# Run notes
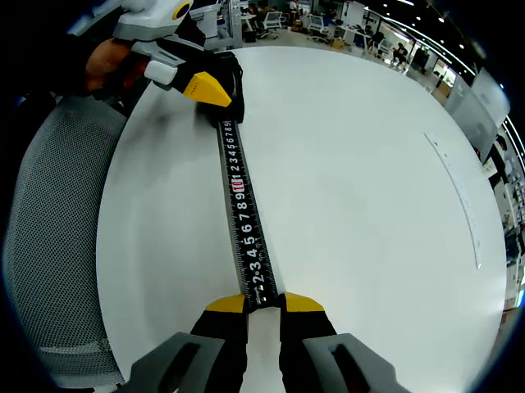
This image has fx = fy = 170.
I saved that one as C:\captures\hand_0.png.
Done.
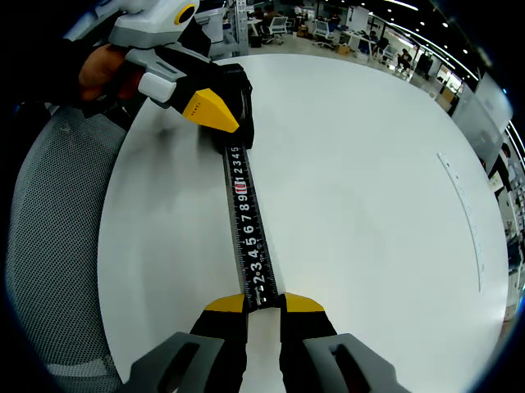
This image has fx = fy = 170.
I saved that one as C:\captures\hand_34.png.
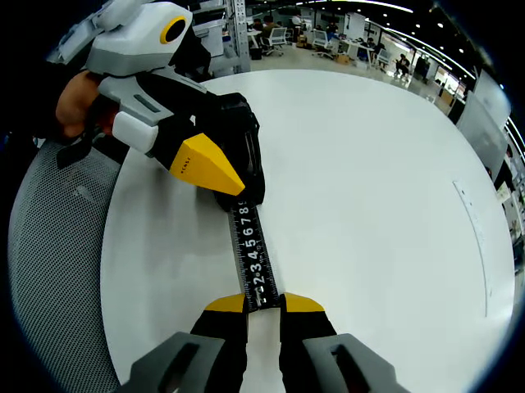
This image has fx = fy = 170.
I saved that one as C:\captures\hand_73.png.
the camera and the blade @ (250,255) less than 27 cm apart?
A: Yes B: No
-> A
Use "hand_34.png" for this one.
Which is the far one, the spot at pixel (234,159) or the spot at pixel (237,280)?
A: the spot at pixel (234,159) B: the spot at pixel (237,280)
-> A
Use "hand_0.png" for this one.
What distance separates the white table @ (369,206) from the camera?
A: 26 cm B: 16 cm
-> B
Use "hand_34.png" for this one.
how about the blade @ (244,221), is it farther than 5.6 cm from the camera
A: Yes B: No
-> A
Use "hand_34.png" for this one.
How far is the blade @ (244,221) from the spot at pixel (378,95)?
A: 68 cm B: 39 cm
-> B
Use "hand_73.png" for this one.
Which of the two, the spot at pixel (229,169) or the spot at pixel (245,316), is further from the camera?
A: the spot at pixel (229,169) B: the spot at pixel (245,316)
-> A
